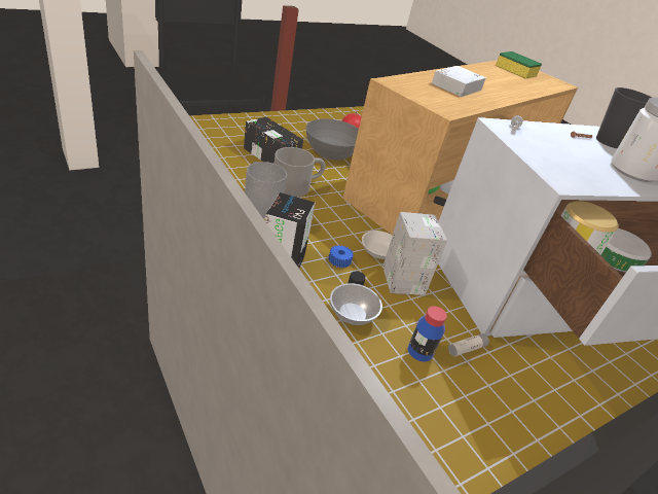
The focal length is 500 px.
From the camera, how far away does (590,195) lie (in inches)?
27.56

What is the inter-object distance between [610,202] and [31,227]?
214.1 centimetres

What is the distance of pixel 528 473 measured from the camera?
0.533 metres

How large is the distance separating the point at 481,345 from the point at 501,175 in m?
0.277

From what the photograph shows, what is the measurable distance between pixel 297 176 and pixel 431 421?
1.890 ft

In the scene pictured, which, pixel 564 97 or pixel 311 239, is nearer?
pixel 311 239

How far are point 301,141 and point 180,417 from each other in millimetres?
927

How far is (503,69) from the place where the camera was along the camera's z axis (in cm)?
118.9

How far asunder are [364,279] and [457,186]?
0.247m

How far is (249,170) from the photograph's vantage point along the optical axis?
3.284 ft

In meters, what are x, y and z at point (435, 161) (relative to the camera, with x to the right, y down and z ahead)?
(0.194, -0.156, 0.909)

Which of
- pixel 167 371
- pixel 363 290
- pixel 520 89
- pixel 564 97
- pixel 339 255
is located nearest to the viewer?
pixel 363 290

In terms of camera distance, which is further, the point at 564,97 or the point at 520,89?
the point at 564,97

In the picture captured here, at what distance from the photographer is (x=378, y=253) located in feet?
3.216

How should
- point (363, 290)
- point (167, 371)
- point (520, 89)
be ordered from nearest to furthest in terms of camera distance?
point (363, 290) < point (520, 89) < point (167, 371)

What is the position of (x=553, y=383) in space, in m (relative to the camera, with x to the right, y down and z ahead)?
(0.360, 0.218, 0.799)

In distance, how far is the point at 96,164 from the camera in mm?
2529

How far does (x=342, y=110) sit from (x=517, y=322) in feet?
3.032

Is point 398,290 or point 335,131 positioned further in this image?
point 335,131

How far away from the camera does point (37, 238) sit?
6.772 ft

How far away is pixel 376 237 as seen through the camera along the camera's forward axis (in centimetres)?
100.7

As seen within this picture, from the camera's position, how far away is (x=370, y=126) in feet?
3.274

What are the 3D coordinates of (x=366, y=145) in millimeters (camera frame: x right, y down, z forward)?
(77, -208, 1022)
